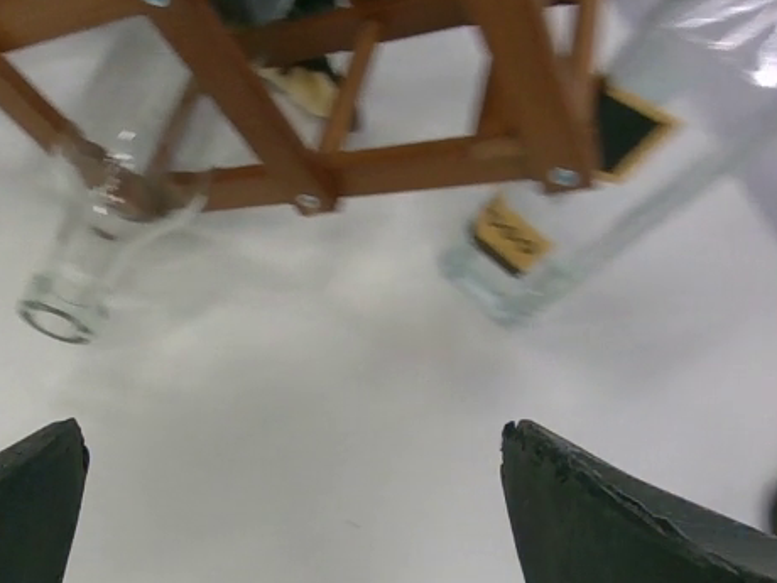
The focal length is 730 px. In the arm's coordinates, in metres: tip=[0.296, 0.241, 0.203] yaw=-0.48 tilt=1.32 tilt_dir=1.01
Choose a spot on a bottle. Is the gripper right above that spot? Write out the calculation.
Bottle: pixel (717, 75)
Spot straight below the gripper: (172, 566)
Error right in the picture ≈ 0.159 m
Error up in the picture ≈ 0.149 m
Picture right, in the arm's axes = (cos(yaw), sin(yaw)) = (cos(-0.48), sin(-0.48)) = (0.887, -0.462)
Picture up, in the arm's axes = (-sin(yaw), cos(yaw)) = (0.462, 0.887)
Move = error right * picture right + error up * picture up = 0.159 * (0.887, -0.462) + 0.149 * (0.462, 0.887) = (0.210, 0.059) m
Goal = tip + move = (0.296, 0.241) + (0.210, 0.059) = (0.506, 0.300) m
Distance to move = sqrt(0.210^2 + 0.059^2) = 0.218 m
Lined up (within 0.02 m)? 0.218 >= 0.02, so no
